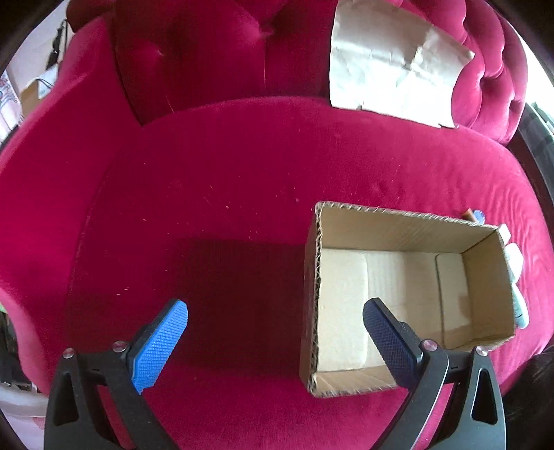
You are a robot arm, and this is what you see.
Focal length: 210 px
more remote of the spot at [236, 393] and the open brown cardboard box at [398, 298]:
the open brown cardboard box at [398, 298]
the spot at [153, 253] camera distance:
195 mm
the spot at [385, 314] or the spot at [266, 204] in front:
the spot at [385, 314]
